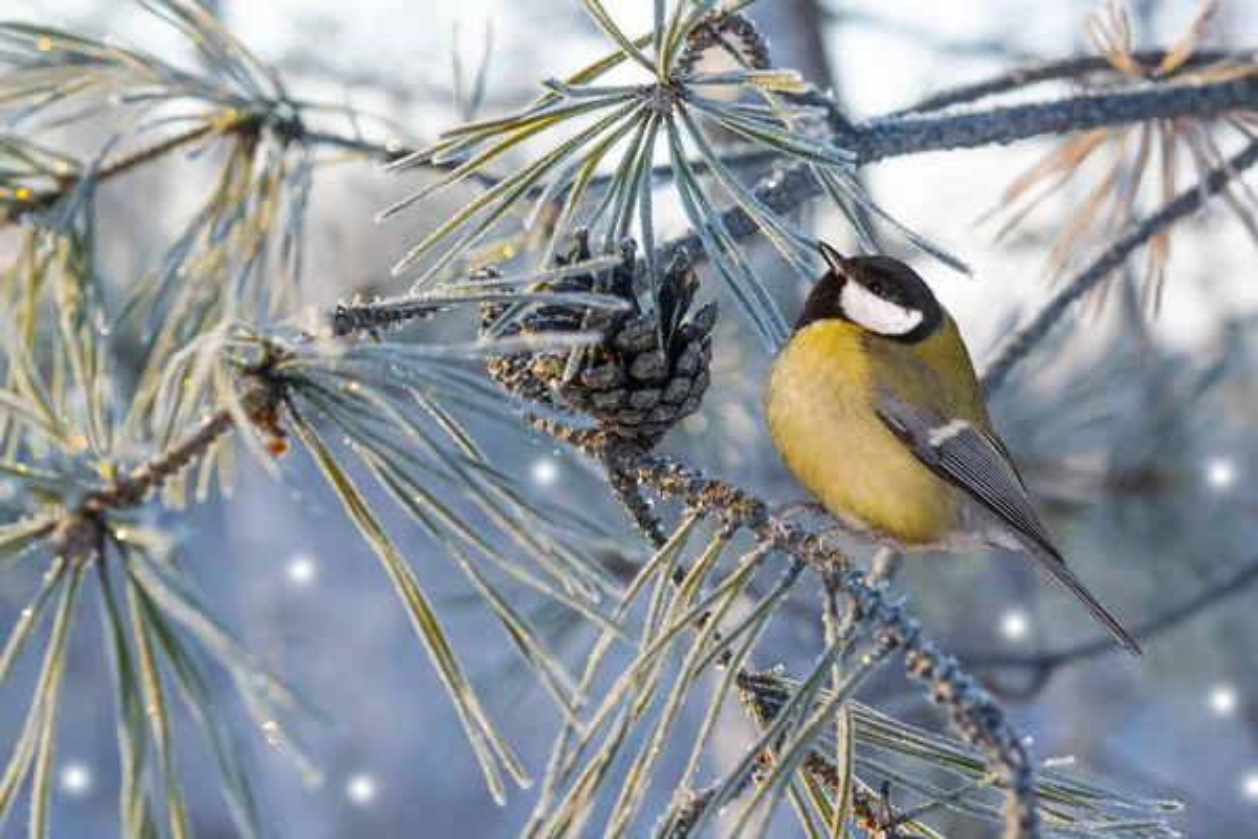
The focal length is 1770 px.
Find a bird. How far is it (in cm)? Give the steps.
Location: (902, 424)
Edge pixels: (810, 294), (1137, 655)
Size in the image = √((1137 - 810)² + (655 - 294)²) = 487 px
Physical size ≈ 14.1 cm
Distance from the camera = focal length · physical size / size in the image = 1770 · 14.1 / 487 = 51.2 cm
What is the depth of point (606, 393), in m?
0.367
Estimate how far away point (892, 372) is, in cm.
51.3
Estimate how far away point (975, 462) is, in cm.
51.7
